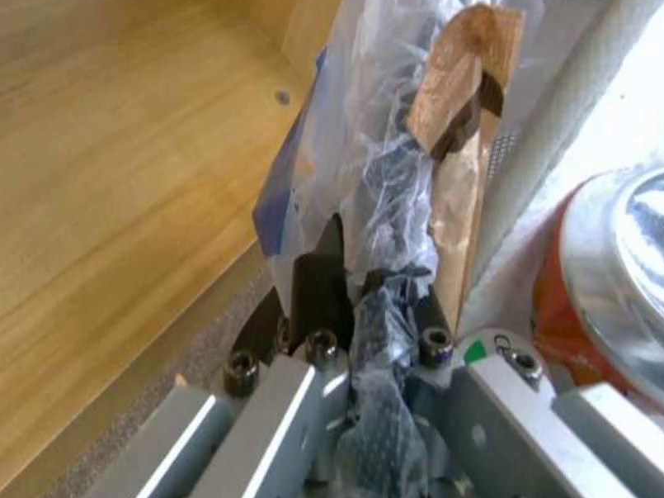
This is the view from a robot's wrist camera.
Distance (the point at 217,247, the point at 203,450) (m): 0.219
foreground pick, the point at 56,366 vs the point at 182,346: point at 56,366
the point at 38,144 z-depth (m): 0.267
